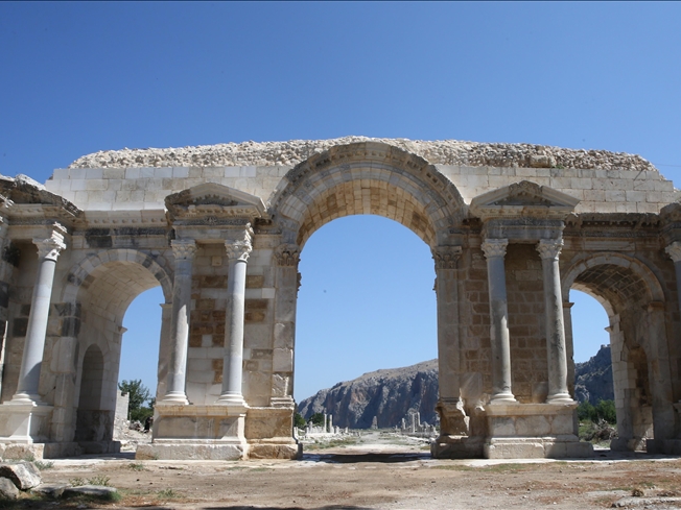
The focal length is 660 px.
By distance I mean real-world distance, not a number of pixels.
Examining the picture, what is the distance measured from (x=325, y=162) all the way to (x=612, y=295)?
30.8ft

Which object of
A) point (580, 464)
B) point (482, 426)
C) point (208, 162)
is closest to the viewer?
point (580, 464)

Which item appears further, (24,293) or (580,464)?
(24,293)

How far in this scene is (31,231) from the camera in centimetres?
1596

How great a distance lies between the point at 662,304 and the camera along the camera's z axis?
16.0m

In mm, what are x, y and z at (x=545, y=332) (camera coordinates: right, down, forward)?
(4804, 1809, 15151)

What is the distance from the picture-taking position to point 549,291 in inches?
585

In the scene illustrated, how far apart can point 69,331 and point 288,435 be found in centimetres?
591

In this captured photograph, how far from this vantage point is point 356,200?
18006mm

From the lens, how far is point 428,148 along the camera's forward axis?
17451 millimetres

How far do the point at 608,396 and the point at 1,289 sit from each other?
6707 centimetres

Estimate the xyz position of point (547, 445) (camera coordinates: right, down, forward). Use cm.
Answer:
(437, 403, 1364)

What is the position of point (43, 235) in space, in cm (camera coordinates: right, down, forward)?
(-696, -47, 1592)

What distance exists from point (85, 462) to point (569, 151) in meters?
13.9

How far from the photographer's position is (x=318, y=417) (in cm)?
6858

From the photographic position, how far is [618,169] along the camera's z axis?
1722 centimetres

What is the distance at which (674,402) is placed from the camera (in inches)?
609

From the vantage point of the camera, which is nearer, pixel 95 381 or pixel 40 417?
pixel 40 417

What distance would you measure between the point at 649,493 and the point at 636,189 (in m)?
11.6

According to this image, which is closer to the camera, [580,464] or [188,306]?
[580,464]

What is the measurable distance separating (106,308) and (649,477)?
14439 millimetres

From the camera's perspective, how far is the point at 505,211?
15185 millimetres

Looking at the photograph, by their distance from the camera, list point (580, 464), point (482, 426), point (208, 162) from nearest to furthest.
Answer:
point (580, 464) < point (482, 426) < point (208, 162)
